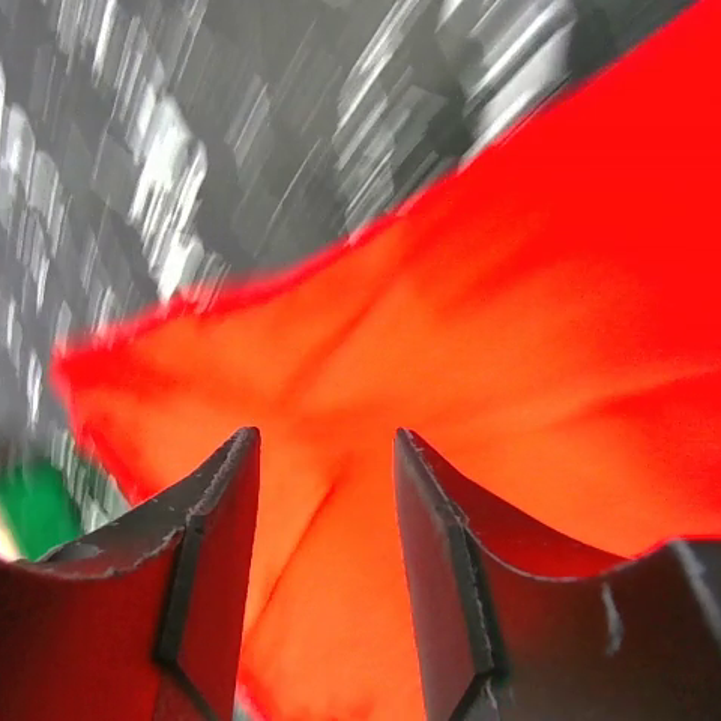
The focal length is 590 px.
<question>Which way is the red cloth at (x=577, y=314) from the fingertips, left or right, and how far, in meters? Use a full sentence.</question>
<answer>The arm's lateral step to align the jaws with the red cloth at (x=577, y=314) is 0.094 meters to the right.</answer>
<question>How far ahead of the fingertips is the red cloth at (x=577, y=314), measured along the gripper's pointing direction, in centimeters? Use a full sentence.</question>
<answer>The approach depth from the fingertips to the red cloth at (x=577, y=314) is about 7.4 centimeters.</answer>
